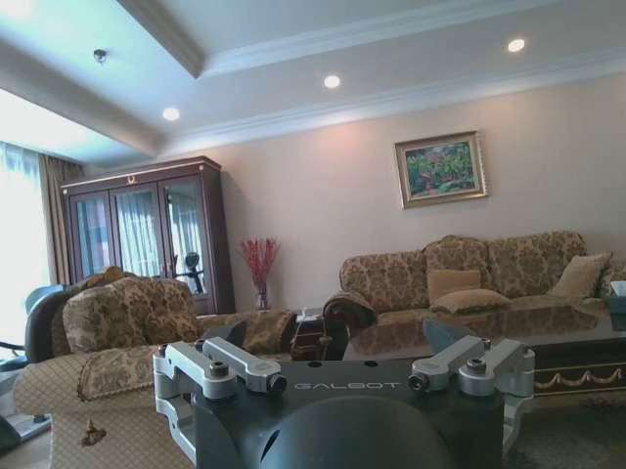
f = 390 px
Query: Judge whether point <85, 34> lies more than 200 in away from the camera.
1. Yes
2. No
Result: 2. No
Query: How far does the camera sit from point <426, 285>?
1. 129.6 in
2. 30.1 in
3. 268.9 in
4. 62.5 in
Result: 1. 129.6 in
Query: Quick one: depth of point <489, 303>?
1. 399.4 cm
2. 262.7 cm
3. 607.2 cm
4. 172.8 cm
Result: 2. 262.7 cm
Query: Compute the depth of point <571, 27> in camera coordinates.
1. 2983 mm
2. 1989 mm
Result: 1. 2983 mm
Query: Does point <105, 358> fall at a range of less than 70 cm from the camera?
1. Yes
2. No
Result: 2. No
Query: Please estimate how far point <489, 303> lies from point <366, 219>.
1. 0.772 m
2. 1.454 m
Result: 2. 1.454 m
